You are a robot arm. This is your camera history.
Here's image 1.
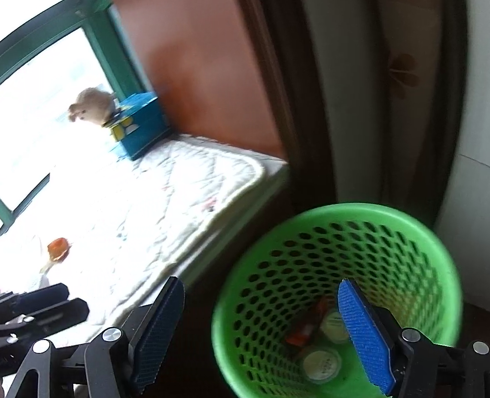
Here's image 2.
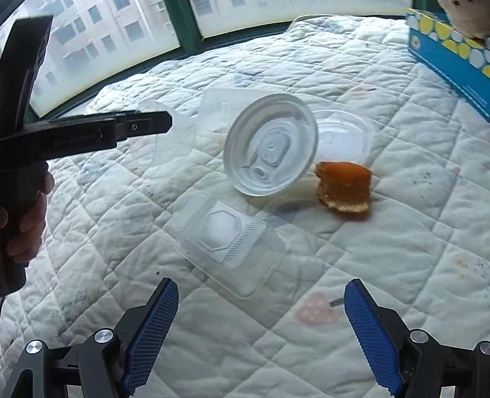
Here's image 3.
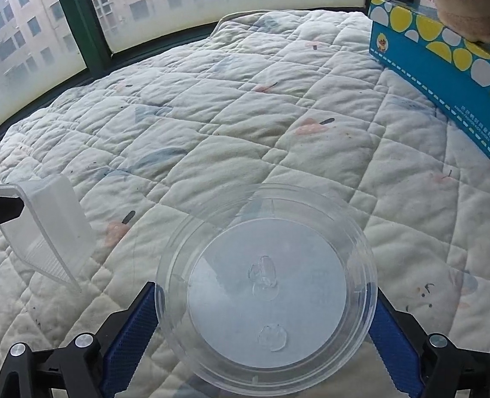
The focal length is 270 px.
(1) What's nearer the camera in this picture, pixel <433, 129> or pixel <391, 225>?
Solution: pixel <391, 225>
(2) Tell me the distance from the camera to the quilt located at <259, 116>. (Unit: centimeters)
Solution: 23.6
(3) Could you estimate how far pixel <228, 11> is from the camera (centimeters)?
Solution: 42.7
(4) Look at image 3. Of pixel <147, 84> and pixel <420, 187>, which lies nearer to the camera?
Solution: pixel <420, 187>
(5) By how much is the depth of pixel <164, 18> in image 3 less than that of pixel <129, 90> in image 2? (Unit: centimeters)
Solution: 10.3
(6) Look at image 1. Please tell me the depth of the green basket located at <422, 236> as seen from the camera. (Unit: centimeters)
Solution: 24.3
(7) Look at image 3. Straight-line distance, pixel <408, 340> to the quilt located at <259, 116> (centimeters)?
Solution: 21.5
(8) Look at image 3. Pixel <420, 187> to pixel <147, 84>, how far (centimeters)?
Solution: 34.7
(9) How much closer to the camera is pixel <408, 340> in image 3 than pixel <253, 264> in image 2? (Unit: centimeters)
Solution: 12.9
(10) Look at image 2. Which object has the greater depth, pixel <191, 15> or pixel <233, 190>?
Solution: pixel <191, 15>
